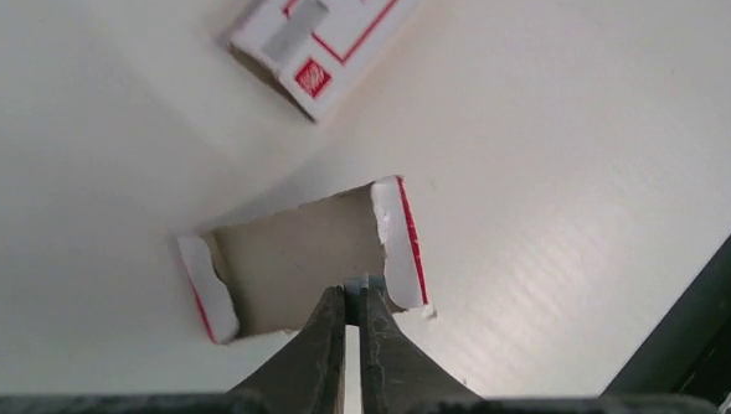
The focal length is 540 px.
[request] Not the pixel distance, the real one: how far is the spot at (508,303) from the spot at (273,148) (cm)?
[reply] 10.1 centimeters
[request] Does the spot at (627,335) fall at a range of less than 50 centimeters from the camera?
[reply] yep
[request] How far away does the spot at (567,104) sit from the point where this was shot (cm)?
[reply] 20.4 centimeters
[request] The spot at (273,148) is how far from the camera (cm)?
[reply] 18.8 centimeters
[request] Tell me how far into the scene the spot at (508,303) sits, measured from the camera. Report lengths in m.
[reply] 0.195 meters
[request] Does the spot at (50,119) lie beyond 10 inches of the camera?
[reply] nope
